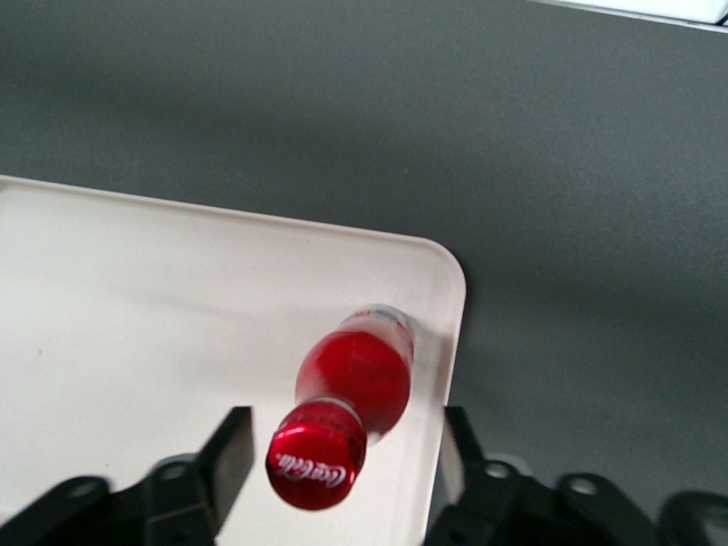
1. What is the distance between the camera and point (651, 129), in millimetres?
about 282 millimetres
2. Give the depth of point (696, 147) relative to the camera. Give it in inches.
about 11.0 inches
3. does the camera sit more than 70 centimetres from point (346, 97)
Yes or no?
no
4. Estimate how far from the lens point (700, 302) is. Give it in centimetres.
about 28.2 centimetres
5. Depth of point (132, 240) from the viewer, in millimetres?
about 317 millimetres
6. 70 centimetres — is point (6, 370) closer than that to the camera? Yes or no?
yes
